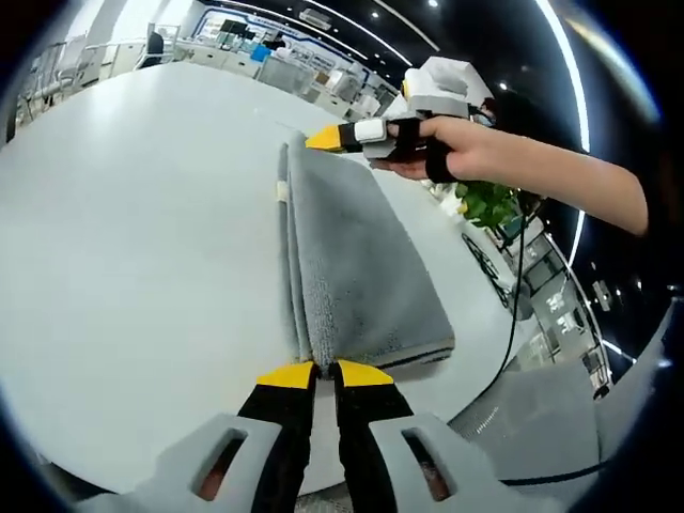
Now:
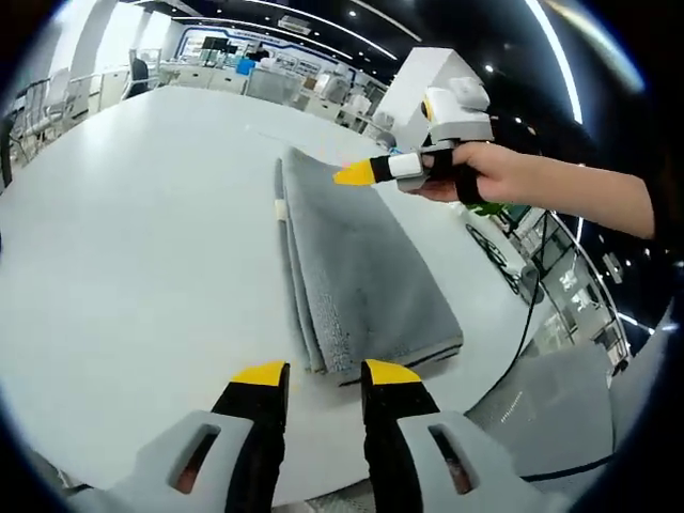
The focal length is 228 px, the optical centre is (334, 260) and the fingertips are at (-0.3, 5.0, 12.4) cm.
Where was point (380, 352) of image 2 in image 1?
[369, 347]
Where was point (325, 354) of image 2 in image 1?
[314, 345]
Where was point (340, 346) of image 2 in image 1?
[331, 339]
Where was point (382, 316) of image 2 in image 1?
[375, 311]
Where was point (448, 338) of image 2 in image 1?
[440, 339]
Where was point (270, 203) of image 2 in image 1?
[273, 184]
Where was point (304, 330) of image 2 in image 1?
[296, 318]
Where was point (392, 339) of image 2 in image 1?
[384, 334]
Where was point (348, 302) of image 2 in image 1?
[343, 294]
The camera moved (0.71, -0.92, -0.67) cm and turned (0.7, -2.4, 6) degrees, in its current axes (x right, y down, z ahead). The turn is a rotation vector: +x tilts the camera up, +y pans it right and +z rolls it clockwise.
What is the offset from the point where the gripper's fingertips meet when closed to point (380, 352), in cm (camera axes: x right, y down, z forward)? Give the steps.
Match in image 1: (369, 347)
Lens distortion: small
With the camera's turn undone = (369, 347) rotated by (-0.7, 2.4, -6) degrees = (388, 346)
Shift in x = 388 - 380 = 8 px, too small to triangulate
Estimated depth ≈ 15.4 cm
Right of the camera ≈ 3.3 cm
Down from the camera ≈ 6.7 cm
Offset = (right, down, depth) - fingertips = (3.3, 6.7, 15.4) - (-0.3, 5.0, 12.4) = (3.6, 1.7, 3.0) cm
If I closed now, would that point be between the fingertips? no
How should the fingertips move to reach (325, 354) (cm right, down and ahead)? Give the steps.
Match in image 1: (314, 345)
Lens distortion: too large to triangulate
Estimated depth ≈ 13.7 cm
Right of the camera ≈ -0.6 cm
Down from the camera ≈ 6.0 cm
Offset = (right, down, depth) - fingertips = (-0.6, 6.0, 13.7) - (-0.3, 5.0, 12.4) = (-0.3, 1.0, 1.3) cm
If I closed now, would that point be between the fingertips? maybe
